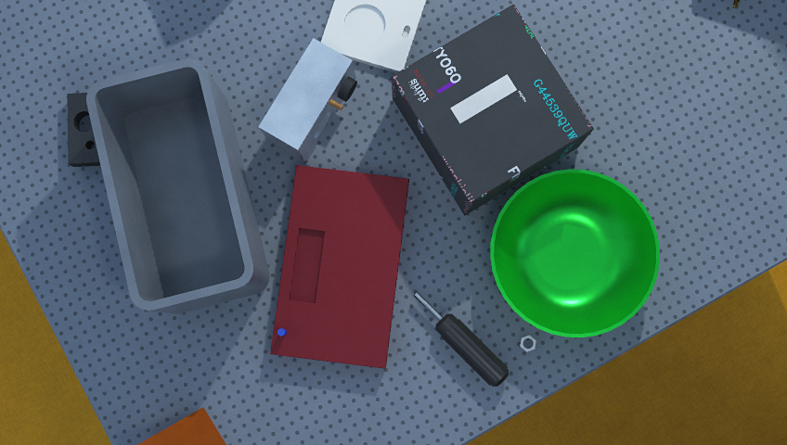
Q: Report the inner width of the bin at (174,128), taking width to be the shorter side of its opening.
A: 9 centimeters
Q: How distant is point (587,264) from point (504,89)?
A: 17 centimeters
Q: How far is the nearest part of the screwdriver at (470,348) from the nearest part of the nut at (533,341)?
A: 2 centimeters
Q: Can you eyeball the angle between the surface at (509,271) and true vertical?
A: 41°
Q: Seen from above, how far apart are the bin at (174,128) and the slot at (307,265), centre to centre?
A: 12 centimeters
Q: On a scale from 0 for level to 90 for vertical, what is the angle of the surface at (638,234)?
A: 56°
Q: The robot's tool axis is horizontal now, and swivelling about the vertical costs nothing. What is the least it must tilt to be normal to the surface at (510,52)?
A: 90°
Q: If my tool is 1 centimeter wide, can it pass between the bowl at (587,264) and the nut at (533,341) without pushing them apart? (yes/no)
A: Yes
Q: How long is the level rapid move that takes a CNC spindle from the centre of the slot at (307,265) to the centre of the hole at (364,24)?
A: 22 centimeters
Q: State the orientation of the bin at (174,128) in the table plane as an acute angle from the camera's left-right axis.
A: 76°
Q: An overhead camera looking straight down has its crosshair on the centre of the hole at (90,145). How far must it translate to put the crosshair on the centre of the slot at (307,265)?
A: 22 centimeters
